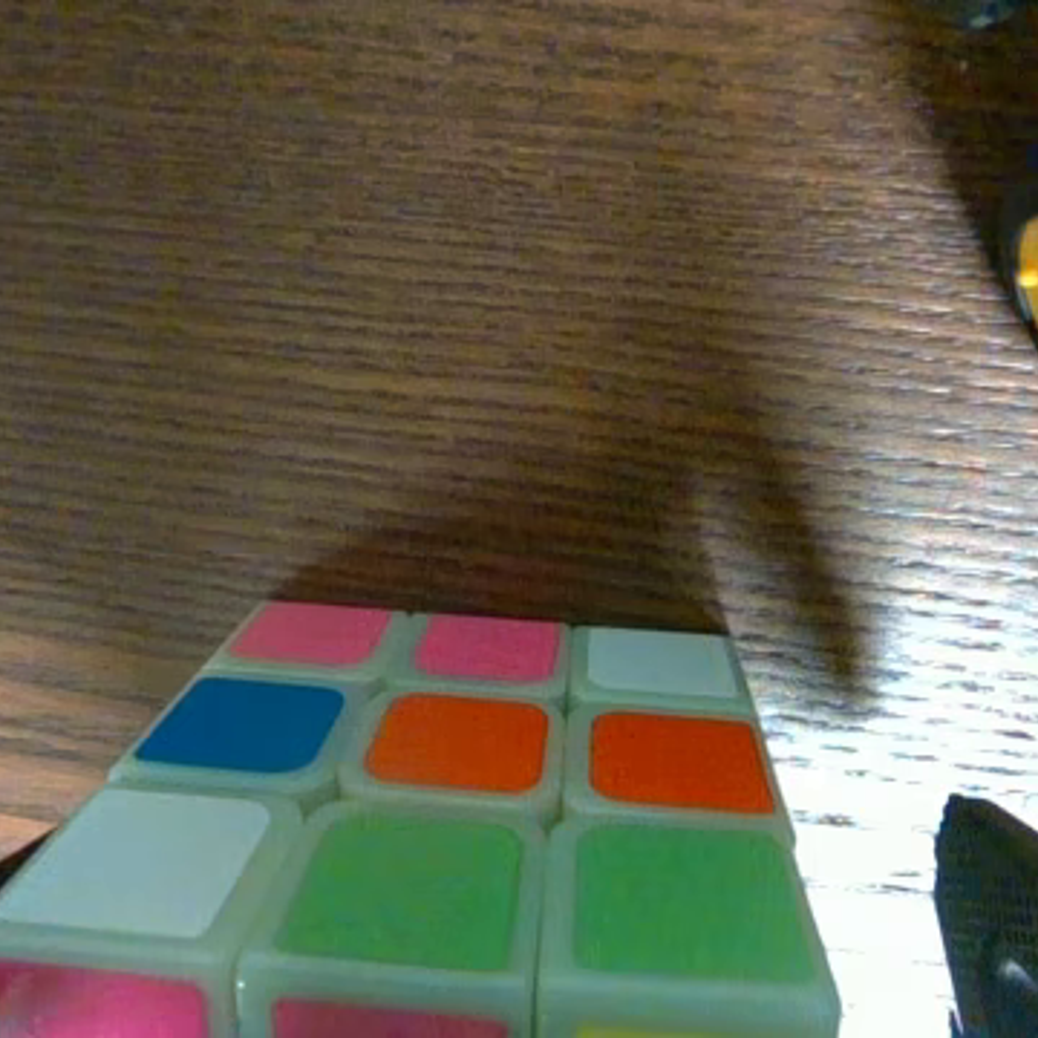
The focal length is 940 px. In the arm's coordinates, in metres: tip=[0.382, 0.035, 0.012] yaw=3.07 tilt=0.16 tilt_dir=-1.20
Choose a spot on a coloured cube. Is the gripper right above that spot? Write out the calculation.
Coloured cube: pixel (105, 938)
Going straight down, the gripper lands at: (522, 746)
Error right in the image: about -0.023 m
Error up in the image: about 0.017 m (measured in the arm's xy plane; from this camera angle, the point appears below the landing spot)
Image right, in the arm's axes = (cos(yaw), sin(yaw)) = (cos(3.07), sin(3.07)) = (-0.997, 0.072)
Image up, in the arm's axes = (-sin(yaw), cos(yaw)) = (-0.072, -0.997)
Move = error right * image right + error up * image up = -0.023 * (-0.997, 0.072) + 0.017 * (-0.072, -0.997) = (0.022, -0.019) m
Target = tip + move = (0.382, 0.035) + (0.022, -0.019) = (0.404, 0.016) m
Length of the move = sqrt(0.022^2 + (-0.019)^2) = 0.029 m
Lined up (within 0.02 m)? 0.029 >= 0.02, so no
